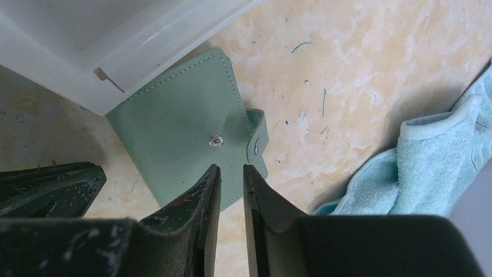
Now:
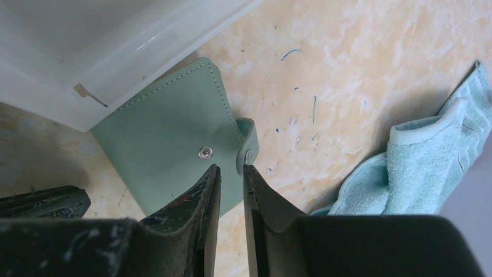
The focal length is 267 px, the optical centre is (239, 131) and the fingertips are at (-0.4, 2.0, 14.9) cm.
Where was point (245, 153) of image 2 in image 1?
[255, 143]
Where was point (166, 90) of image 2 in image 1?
[179, 78]
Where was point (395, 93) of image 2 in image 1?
[406, 88]
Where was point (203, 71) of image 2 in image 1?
[215, 61]
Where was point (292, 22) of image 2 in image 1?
[302, 14]
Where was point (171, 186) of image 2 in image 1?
[183, 172]
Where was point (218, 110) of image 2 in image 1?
[229, 100]
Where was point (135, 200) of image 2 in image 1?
[147, 186]
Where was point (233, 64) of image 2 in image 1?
[244, 55]
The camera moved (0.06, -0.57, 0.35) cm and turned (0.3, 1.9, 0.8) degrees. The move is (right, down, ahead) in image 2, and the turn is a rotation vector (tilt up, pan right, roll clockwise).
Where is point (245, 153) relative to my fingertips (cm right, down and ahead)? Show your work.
In image 1: (255, 143)
Lens distortion: small
Corrected for the turn = (255, 143) rotated by (-0.3, -1.9, -0.8) degrees = (246, 144)
Disparity in y = 144 - 153 = -9 px, too small to triangulate
Estimated depth ≈ 15.7 cm
Right of the camera = (x - centre x) * depth / focal length = (245 - 239) * 15.7 / 267 = 0.4 cm
Down from the camera = (y - centre y) * depth / focal length = (153 - 131) * 15.7 / 267 = 1.3 cm
From the fingertips = (right, down, depth) - fingertips = (0.4, 1.3, 15.7) - (-0.4, 2.0, 14.9) = (0.8, -0.7, 0.8) cm
Between the fingers? maybe
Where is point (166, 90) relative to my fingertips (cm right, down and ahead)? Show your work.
In image 1: (179, 78)
Lens distortion: small
Corrected for the turn = (179, 78) rotated by (-0.3, -1.9, -0.8) degrees = (169, 80)
Disparity in y = 80 - 90 = -10 px
Pixels from centre = 80 - 131 = -51 px
Depth = (focal length * move down - pixels from centre * move ahead) / disparity = (267 * (-0.57) - (-51) * 0.35) / (-10) = (-152.19 - (-17.85)) / (-10) = -134.34 / (-10) = 13.4 cm
Right of the camera = (x - centre x) * depth / focal length = (166 - 239) * 13.4 / 267 = -3.7 cm
Down from the camera = (y - centre y) * depth / focal length = (90 - 131) * 13.4 / 267 = -2.1 cm
From the fingertips = (right, down, depth) - fingertips = (-3.7, -2.1, 13.4) - (-0.4, 2.0, 14.9) = (-3.3, -4.1, -1.5) cm
Between the fingers? no
